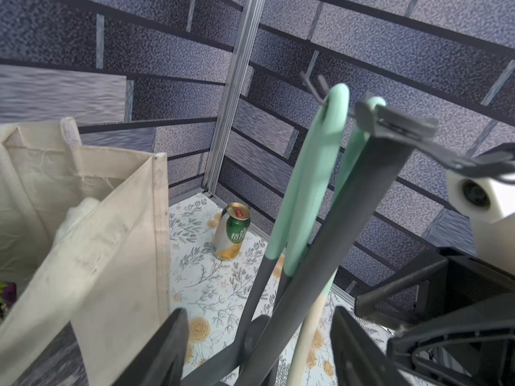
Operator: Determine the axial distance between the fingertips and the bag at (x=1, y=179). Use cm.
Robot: About 18.3 centimeters.
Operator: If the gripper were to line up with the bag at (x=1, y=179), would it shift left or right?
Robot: That's left.
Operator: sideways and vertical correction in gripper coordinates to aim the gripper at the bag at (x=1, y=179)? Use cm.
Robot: It's 29.2 centimeters to the left and 3.1 centimeters down.
